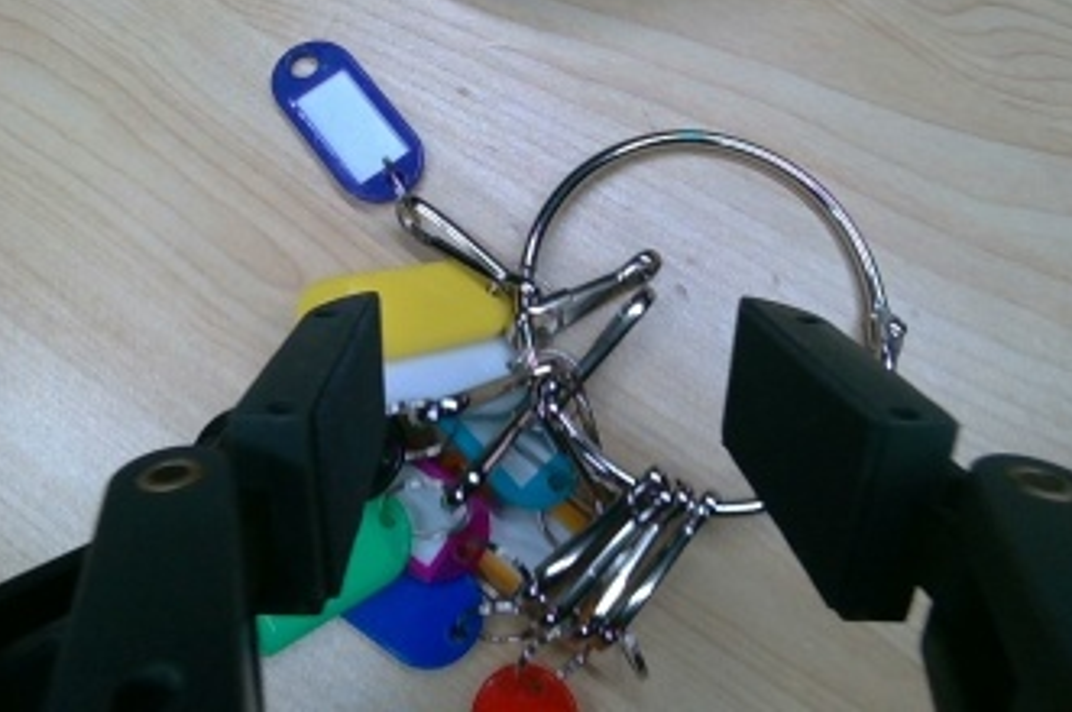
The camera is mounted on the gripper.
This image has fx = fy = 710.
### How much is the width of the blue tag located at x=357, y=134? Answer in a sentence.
I'd estimate 0.8 inches.

